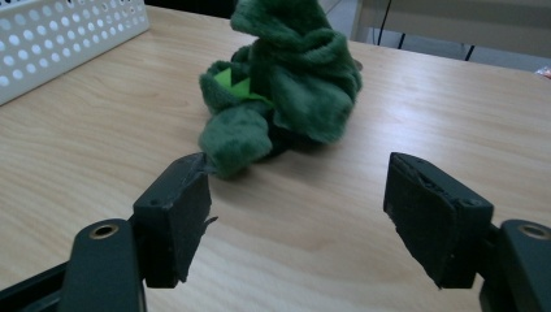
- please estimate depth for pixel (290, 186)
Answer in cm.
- around 22.0 centimetres
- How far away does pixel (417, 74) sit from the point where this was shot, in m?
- around 0.356 metres
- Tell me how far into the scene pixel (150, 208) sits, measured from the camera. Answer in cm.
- around 6.8 centimetres
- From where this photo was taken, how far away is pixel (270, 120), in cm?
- around 22.8 centimetres
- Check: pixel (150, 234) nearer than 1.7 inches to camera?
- no
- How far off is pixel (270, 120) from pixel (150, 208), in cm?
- around 16.8 centimetres
